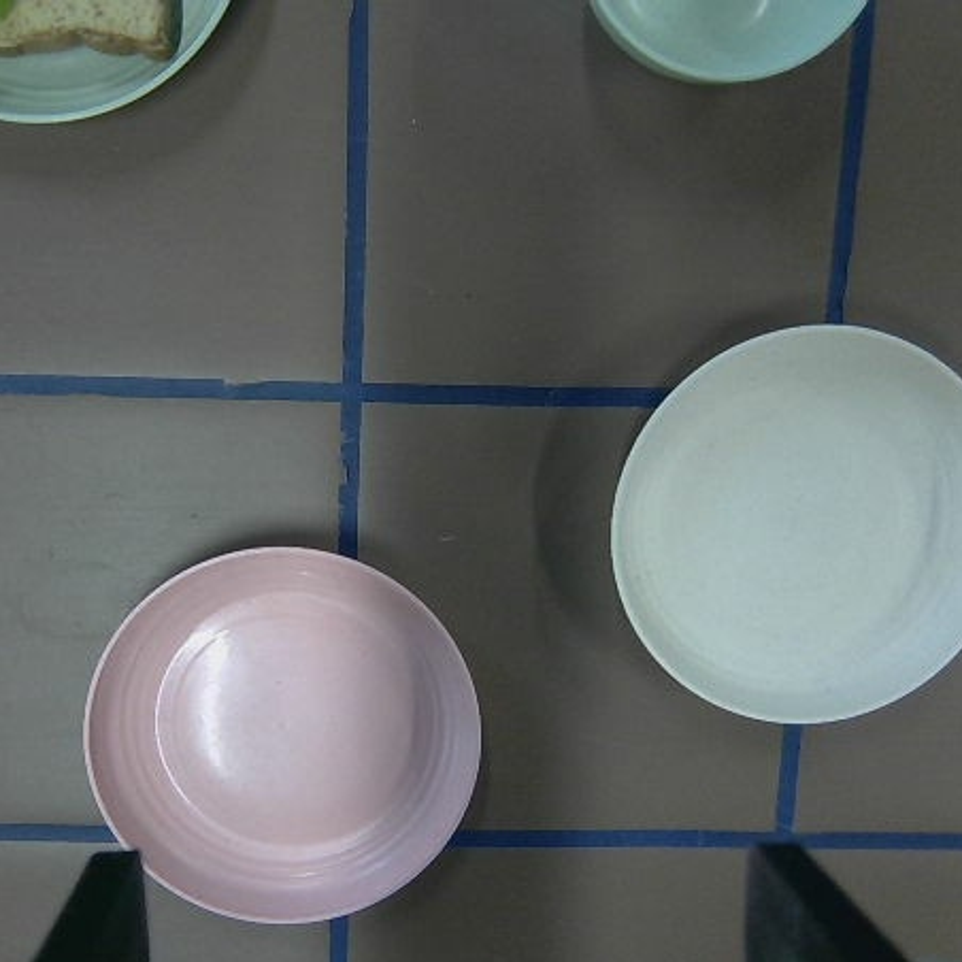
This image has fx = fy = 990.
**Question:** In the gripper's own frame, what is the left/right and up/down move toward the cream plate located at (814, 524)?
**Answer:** Right by 21.8 cm, up by 1.3 cm

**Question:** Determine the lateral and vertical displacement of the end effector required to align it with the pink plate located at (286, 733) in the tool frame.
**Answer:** Left by 5.6 cm, down by 9.9 cm

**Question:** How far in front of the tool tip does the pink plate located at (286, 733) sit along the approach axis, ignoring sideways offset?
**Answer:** 35.5 cm

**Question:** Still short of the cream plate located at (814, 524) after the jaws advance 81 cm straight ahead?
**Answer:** Nope

